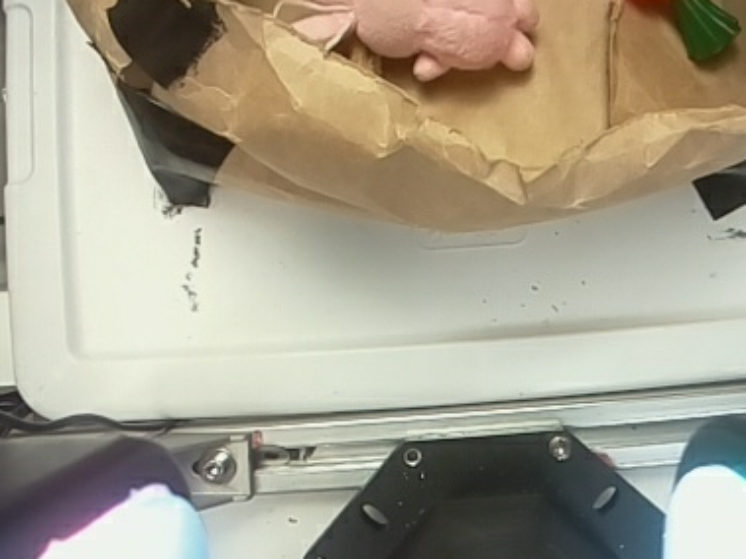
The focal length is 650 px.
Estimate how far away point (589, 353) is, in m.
0.28
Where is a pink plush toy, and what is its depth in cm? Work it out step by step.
Location: (449, 14)
Edges: (311, 14), (535, 25)
Apparent size = sqrt((535 - 311)^2 + (25 - 14)^2) = 224 px
Real size ≈ 9.4 cm
Distance from the camera = focal length * real size / apparent size = 650 * 9.4 / 224 = 27.3 cm
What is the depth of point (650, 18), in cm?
28.5
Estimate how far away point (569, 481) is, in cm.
26.0
